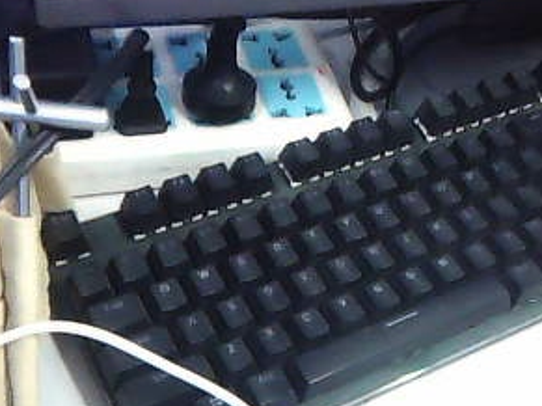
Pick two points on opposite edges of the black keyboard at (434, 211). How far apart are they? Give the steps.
Real size ≈ 12.8 cm
Edge pixels: (404, 115), (477, 346)
Apparent size = √((477 − 404)² + (346 − 115)²) = 242 px
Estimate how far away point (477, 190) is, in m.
0.430
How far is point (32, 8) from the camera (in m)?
0.313
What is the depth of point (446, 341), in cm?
39.8
